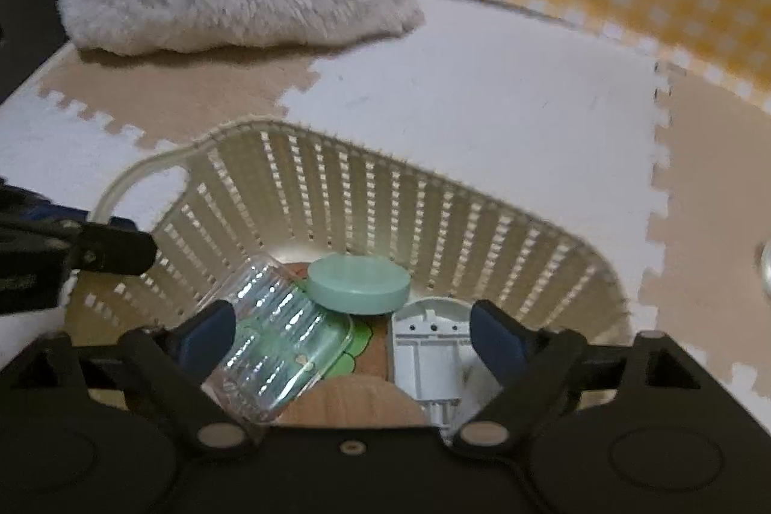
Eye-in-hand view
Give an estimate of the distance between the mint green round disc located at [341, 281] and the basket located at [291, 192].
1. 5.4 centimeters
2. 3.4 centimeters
1. 5.4 centimeters
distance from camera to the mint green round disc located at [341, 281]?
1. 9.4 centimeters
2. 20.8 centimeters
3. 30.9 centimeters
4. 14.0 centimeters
2. 20.8 centimeters
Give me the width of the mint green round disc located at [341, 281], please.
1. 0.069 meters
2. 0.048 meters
2. 0.048 meters
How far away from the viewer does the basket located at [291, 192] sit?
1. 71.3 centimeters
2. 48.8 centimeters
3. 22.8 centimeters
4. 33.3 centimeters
3. 22.8 centimeters
